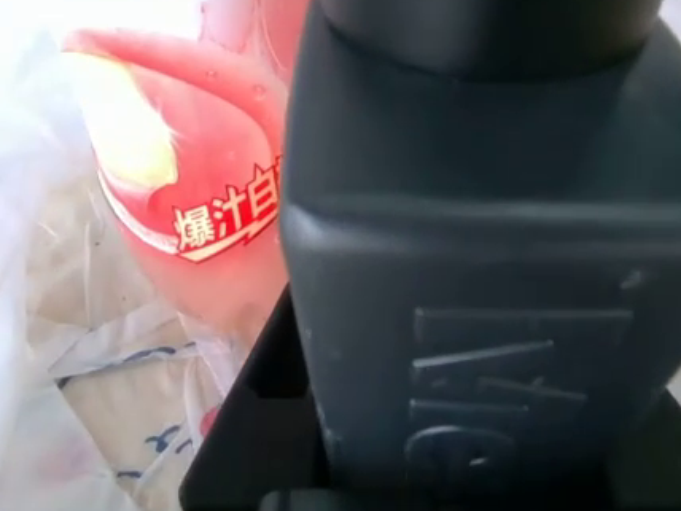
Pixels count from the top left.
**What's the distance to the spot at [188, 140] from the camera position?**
Around 10.0 cm.

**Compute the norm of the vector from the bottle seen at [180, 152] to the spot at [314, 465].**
Estimated: 6.2 cm.

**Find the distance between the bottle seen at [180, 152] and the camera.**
Its depth is about 10.1 cm.

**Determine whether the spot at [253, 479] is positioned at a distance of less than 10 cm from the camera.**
Yes

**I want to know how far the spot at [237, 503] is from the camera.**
The spot at [237, 503] sits about 7.0 cm away.

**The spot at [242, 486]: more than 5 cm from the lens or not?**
Yes

